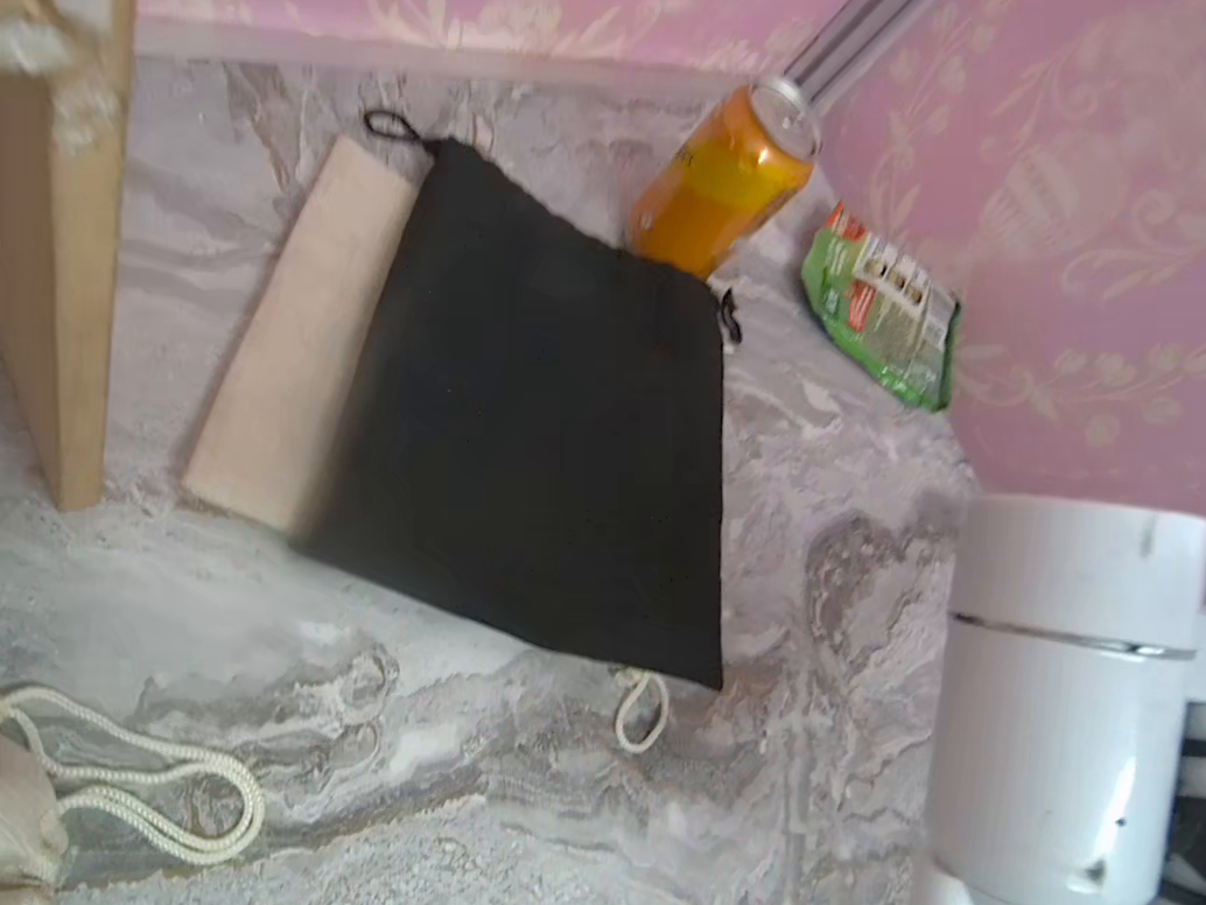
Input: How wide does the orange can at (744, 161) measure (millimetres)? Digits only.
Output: 61
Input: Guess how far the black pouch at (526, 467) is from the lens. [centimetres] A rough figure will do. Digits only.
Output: 39
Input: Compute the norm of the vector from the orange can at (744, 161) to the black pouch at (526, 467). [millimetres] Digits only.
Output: 200
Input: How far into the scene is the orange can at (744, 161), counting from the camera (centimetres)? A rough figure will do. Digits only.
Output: 43
